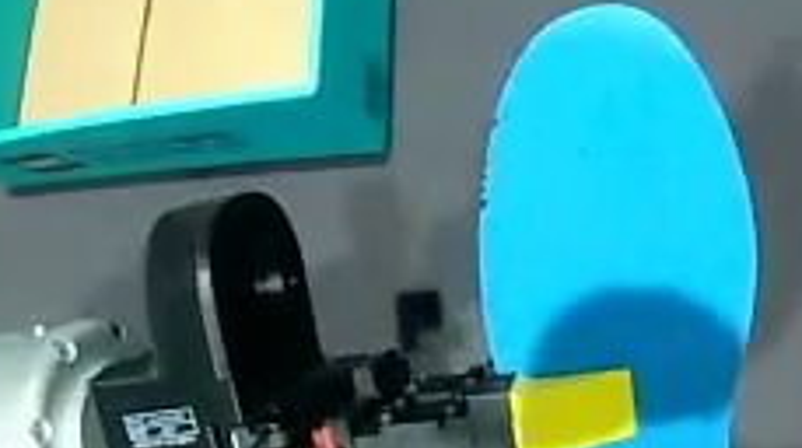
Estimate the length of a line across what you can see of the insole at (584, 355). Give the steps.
True size: about 8.1 cm
Endpoints: (492, 355), (744, 355)
Size in the image = 744 - 492 = 252 px
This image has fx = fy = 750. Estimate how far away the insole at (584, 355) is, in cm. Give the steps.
Depth = focal length * true size / size in the image = 750 * 8.1 / 252 = 24.1 cm
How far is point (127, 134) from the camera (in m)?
0.435
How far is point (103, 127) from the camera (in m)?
0.417
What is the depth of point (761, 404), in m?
0.471
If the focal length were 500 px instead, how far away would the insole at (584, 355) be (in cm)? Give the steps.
Depth = focal length * true size / size in the image = 500 * 8.1 / 252 = 16.1 cm
